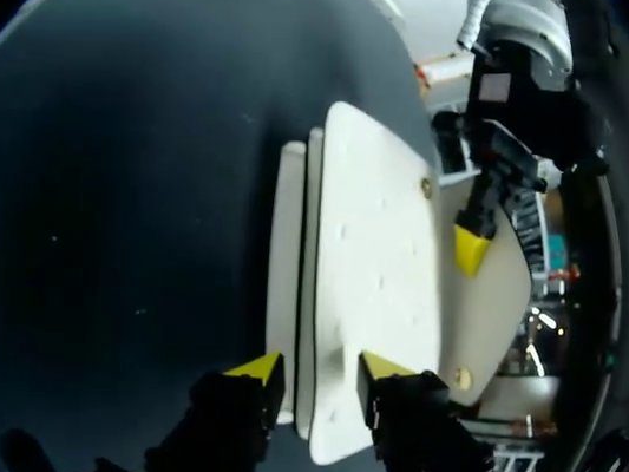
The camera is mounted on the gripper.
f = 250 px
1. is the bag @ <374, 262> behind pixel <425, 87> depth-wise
No.
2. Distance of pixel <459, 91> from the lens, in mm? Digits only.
2461
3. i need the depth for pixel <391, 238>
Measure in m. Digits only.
0.146
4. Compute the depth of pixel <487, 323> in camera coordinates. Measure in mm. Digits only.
145
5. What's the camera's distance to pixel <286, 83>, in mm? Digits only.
185
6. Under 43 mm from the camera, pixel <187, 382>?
No.
